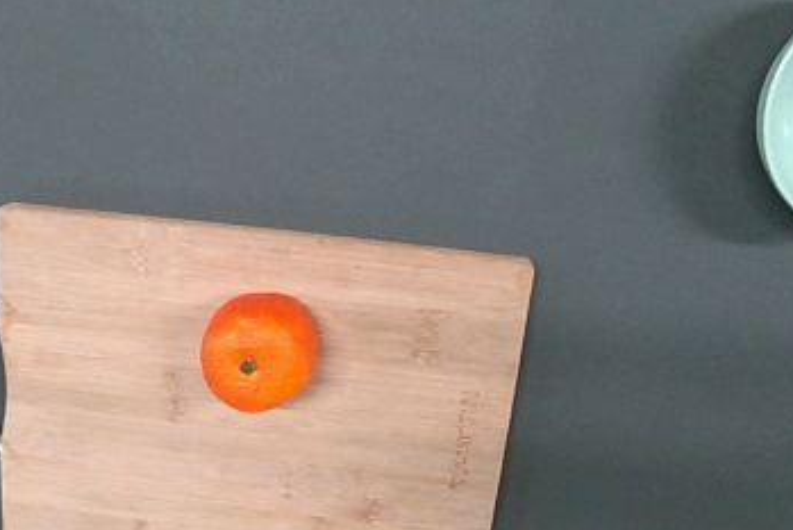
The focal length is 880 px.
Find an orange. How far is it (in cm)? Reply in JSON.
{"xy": [260, 349], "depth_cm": 49.6}
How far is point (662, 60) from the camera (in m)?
0.499
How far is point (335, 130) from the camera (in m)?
0.525
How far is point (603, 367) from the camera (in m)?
0.551
